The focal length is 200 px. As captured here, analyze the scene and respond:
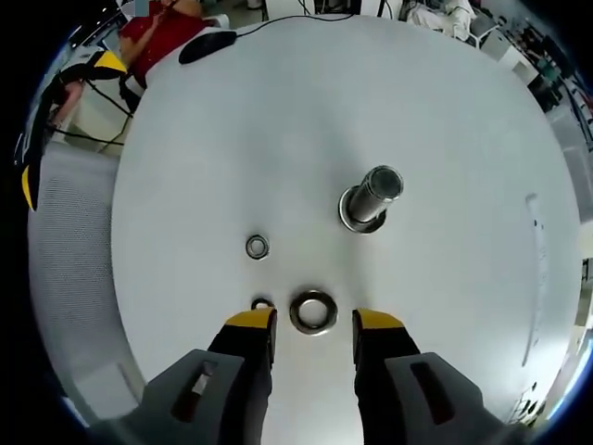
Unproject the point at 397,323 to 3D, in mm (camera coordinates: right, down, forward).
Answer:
(46, 47, 80)

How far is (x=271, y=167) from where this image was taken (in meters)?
0.16

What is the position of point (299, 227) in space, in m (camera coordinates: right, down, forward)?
(-0.003, 0.001, 0.151)

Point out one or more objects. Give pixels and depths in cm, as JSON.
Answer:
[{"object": "white table", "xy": [204, 140], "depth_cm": 17.2}, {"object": "large washer", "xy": [311, 311], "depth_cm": 14.0}, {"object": "small washer", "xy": [257, 247], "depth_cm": 15.0}, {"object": "steel upright bolt", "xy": [371, 197], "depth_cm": 9.0}]

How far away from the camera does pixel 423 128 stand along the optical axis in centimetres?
15.9

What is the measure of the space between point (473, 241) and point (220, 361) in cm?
21.3

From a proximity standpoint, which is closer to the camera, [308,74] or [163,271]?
[163,271]

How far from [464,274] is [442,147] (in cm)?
12.8

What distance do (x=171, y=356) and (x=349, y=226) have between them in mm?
220

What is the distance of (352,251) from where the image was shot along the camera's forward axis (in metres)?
0.14

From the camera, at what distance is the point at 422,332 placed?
0.425 ft

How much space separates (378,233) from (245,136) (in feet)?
0.48

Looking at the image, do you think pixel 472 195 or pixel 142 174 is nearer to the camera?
pixel 472 195

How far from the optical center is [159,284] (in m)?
0.15

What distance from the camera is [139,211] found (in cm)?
16.7

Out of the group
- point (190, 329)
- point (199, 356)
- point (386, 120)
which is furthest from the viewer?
point (386, 120)

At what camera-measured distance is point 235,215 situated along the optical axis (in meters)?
0.16

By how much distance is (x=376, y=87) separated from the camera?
17.1 cm
